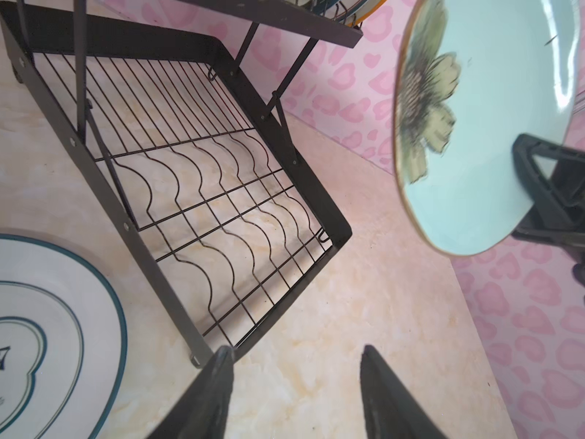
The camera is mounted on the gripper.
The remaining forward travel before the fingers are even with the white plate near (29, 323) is 88 mm.
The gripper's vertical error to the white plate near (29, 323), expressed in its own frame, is 77 mm down.
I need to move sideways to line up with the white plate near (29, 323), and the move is 220 mm to the left.
